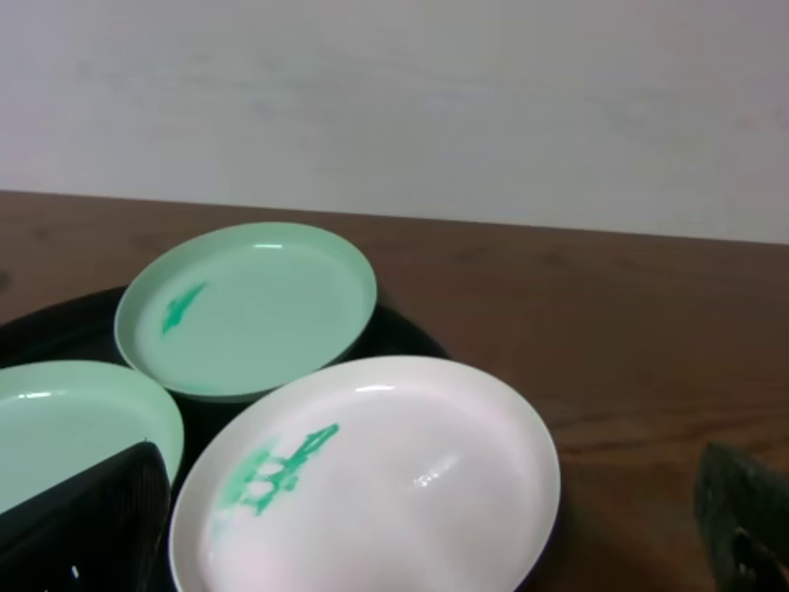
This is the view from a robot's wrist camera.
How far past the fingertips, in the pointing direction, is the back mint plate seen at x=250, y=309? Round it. Measured along the approach axis, the fingertips are short of the back mint plate seen at x=250, y=309 by 29 cm.
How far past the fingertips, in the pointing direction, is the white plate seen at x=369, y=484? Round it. Measured along the approach axis, the fingertips are short of the white plate seen at x=369, y=484 by 14 cm.
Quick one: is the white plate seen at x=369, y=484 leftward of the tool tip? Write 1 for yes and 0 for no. 1
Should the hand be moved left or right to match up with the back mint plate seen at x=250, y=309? For alignment with the back mint plate seen at x=250, y=309, the direction of travel is left.
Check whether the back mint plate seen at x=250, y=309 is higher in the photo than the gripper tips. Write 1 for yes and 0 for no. 1.
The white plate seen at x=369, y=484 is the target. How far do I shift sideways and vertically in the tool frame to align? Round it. In the end effector's frame, pointing the fingers straight at the white plate seen at x=369, y=484 calls for a shift of 3 cm to the left and 14 cm down.
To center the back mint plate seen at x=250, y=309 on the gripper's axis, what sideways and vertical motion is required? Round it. To center the back mint plate seen at x=250, y=309 on the tool axis, the gripper moves 13 cm to the left and 11 cm down.
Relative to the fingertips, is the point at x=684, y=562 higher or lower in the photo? In the photo, the point at x=684, y=562 appears lower than the fingertips.
